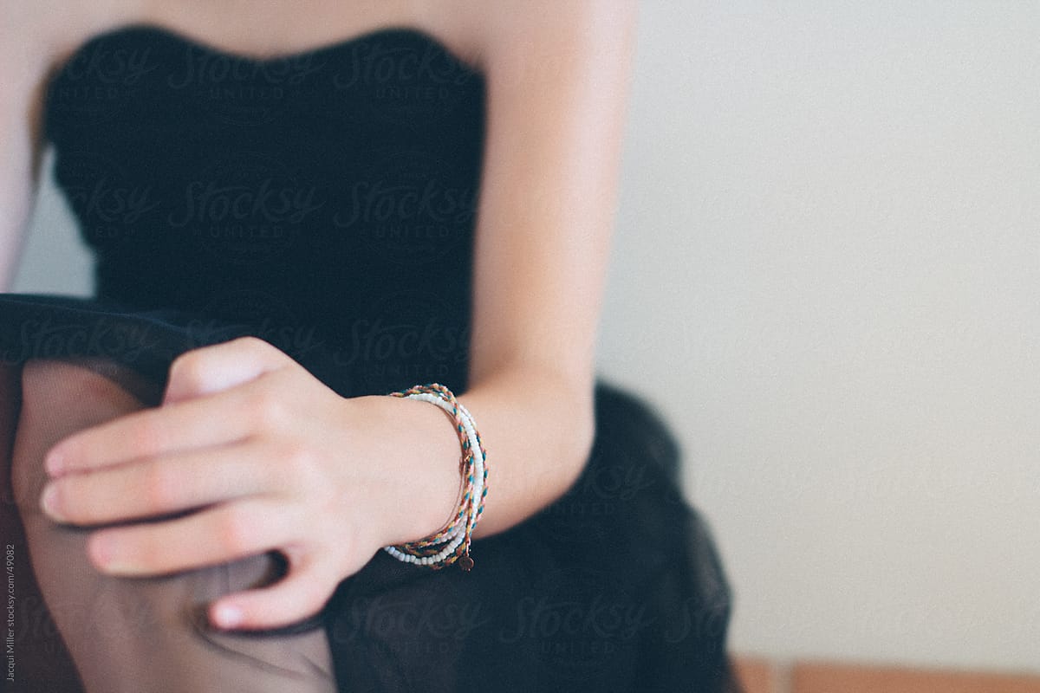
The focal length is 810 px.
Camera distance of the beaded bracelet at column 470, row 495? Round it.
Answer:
32 cm.
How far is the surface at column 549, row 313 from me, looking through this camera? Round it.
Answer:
43 cm.
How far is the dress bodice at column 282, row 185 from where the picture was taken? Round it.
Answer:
49 cm.
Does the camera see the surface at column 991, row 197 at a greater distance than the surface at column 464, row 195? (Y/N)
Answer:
Y.
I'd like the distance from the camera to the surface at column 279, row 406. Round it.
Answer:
27 cm.
